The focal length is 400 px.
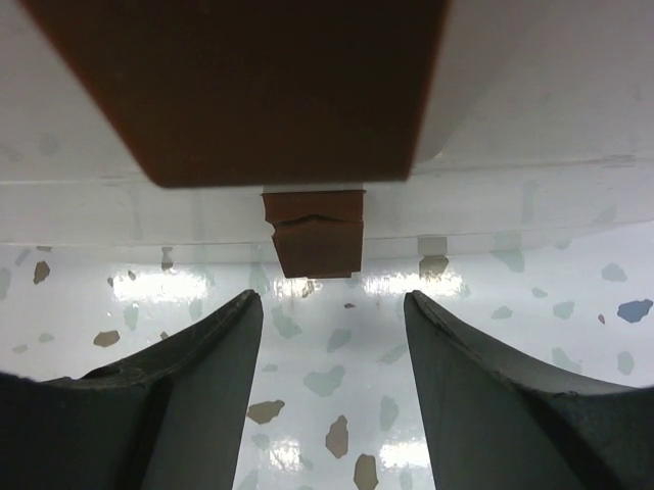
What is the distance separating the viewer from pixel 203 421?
0.087m

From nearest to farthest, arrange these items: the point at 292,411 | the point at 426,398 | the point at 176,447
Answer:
the point at 176,447 < the point at 426,398 < the point at 292,411

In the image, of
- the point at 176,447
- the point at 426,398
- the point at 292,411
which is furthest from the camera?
the point at 292,411

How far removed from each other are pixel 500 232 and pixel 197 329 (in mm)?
169

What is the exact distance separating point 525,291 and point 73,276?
244mm

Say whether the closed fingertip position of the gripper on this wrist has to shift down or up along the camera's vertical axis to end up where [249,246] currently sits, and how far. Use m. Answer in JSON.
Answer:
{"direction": "up", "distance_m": 0.020}

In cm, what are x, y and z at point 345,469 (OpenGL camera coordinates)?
(0.5, -11.1, -20.4)

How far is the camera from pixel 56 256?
21.7 centimetres

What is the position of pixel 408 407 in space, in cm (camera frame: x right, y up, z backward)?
(3.8, -8.1, -20.7)

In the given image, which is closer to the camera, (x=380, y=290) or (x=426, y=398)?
(x=426, y=398)

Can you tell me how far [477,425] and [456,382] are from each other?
0.043ft

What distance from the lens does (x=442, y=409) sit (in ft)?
0.322

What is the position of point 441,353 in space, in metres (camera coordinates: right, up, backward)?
(0.026, -0.025, -0.099)

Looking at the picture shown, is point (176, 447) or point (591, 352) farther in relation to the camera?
point (591, 352)

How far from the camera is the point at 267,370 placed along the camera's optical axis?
209 mm

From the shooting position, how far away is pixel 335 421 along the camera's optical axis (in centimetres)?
20.6

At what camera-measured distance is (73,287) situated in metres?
0.215

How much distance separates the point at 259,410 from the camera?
20.7 cm

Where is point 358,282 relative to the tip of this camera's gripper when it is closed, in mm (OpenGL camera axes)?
(14, 1, -65)

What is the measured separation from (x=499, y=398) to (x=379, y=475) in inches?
6.48

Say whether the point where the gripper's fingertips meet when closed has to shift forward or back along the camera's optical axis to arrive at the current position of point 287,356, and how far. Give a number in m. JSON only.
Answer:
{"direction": "forward", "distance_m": 0.061}

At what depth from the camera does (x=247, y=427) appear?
206mm

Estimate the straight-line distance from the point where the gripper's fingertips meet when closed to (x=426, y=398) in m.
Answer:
0.050

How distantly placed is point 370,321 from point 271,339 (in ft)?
0.174

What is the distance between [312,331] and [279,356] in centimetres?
2.2

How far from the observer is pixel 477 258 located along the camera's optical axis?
0.708ft

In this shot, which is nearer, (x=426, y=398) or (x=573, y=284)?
(x=426, y=398)
